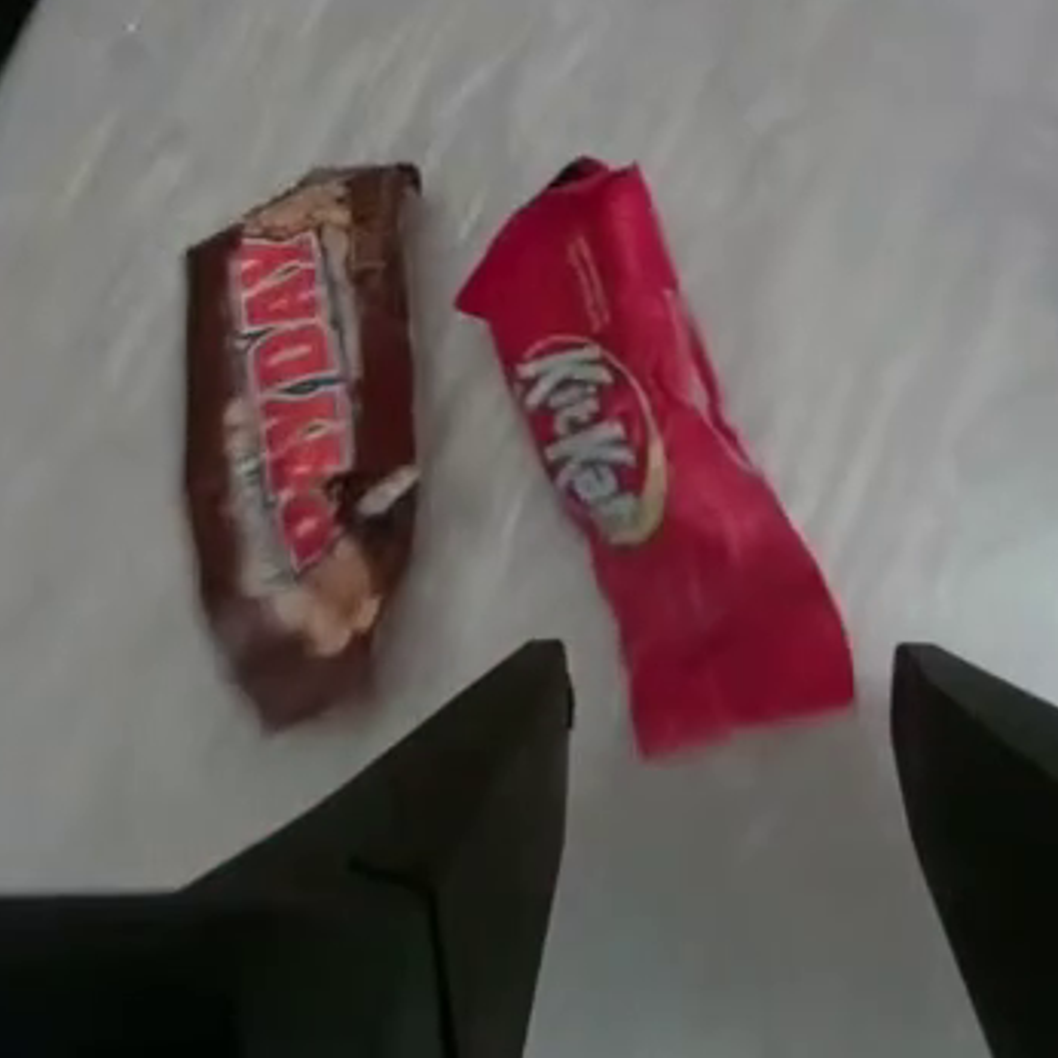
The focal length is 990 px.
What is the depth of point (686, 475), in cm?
13.0
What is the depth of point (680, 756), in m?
0.141
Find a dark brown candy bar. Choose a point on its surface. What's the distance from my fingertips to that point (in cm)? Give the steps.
Where the fingertips would meet: at (732, 687), depth ≈ 10.9 cm
Dark brown candy bar: at (298, 347), depth ≈ 14.1 cm
Forward = object depth - fingertip depth = 14.1 - 10.9 = 3.2 cm
Right of the fingertips ≈ -5.9 cm
Down from the fingertips ≈ -4.3 cm
Total distance = √(forward² + right² + down²) = √(3.2² + (-5.9)² + (-4.3)²) = 8.0 cm
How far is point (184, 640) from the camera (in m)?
0.161
